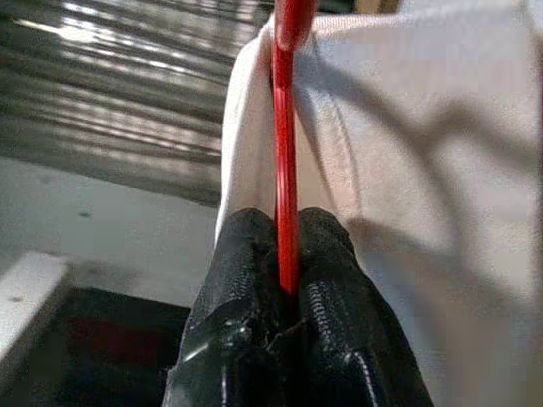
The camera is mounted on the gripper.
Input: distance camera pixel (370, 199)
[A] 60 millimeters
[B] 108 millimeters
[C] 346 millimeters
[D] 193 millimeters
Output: B
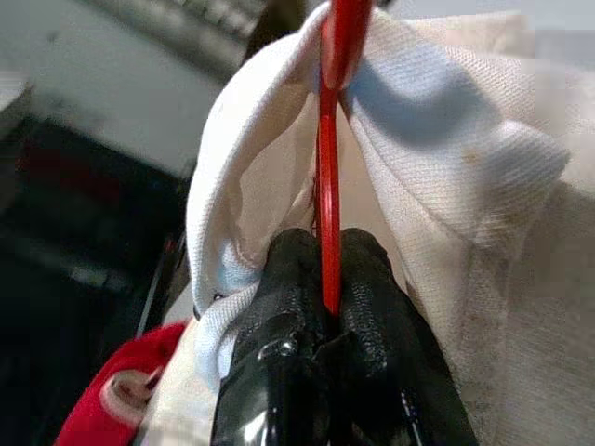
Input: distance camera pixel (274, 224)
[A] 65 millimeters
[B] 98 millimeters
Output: B
